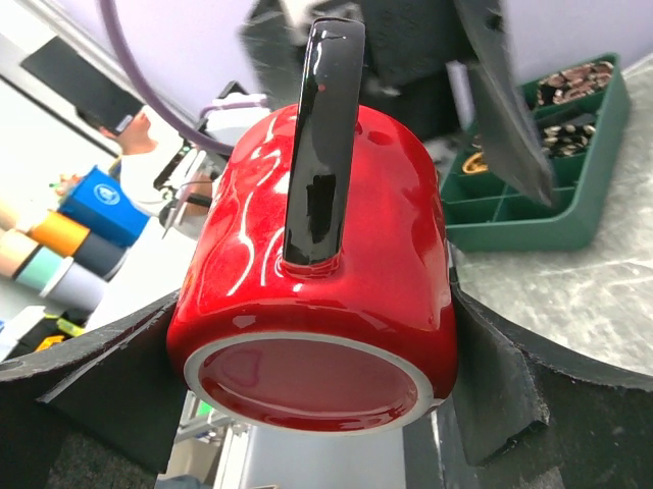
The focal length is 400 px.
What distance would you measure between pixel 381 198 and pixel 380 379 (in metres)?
0.050

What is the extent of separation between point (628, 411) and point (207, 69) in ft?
2.664

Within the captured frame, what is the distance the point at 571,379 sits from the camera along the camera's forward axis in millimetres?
63

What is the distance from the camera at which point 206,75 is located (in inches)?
29.33

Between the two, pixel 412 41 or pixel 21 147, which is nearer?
pixel 412 41

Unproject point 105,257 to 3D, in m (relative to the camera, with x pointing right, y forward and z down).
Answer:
(-1.396, 2.431, 0.091)

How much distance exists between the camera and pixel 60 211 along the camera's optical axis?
96.98 inches

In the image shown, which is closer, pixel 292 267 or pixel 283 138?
pixel 292 267

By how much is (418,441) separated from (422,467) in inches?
1.26

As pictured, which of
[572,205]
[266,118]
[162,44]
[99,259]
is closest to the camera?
[266,118]

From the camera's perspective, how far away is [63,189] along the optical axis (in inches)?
100.20

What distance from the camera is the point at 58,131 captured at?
9.125 feet

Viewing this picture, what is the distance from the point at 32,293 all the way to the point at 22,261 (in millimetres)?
236

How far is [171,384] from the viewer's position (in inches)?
4.44

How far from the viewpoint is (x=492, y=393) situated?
0.092m

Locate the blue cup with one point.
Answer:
(103, 199)

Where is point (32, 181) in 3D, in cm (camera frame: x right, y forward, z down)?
(-195.1, 256.0, -39.2)

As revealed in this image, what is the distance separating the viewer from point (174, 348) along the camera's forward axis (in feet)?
0.334
